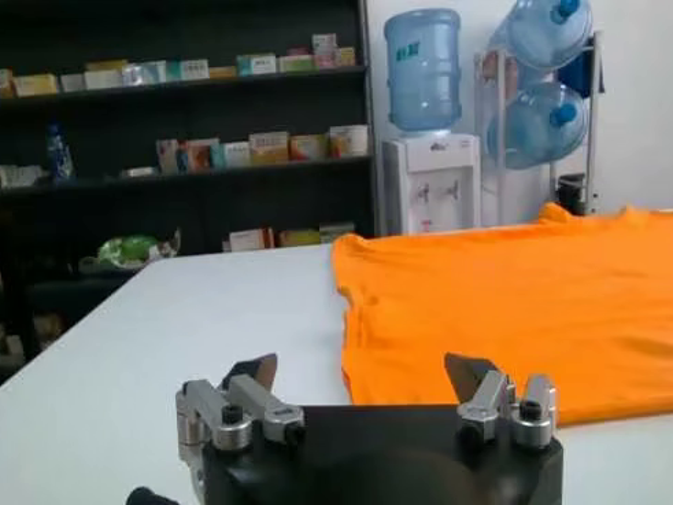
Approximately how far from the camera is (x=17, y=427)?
30.8cm

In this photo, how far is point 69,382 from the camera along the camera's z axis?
0.36 m

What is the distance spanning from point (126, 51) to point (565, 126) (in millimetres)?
1603

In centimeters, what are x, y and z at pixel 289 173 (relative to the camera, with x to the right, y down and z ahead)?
(-19.0, -32.2, 186.3)

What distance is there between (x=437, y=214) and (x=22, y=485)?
58.88 inches

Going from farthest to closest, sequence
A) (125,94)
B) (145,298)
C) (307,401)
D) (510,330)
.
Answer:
(125,94), (145,298), (510,330), (307,401)

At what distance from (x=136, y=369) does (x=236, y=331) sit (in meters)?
0.09

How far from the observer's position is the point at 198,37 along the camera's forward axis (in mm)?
1720

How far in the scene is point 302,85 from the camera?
1.79m

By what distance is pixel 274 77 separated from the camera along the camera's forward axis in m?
1.57

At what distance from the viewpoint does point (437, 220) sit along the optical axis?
1.63m

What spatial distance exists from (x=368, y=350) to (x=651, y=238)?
17.03 inches

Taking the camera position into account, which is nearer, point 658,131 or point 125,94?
point 125,94

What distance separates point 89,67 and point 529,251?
65.97 inches

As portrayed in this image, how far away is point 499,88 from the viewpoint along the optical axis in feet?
5.07

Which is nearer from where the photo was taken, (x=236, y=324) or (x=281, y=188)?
(x=236, y=324)

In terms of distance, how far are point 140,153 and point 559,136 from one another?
1.58 meters

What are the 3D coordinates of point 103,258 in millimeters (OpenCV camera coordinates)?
(-875, 24, 1702)

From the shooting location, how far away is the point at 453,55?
153.9 cm

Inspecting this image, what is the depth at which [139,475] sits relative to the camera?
0.831ft

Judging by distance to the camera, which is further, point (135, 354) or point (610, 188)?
point (610, 188)

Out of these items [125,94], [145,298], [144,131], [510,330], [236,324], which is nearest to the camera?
[510,330]

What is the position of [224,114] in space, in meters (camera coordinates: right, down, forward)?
(-0.447, -0.547, 1.812)
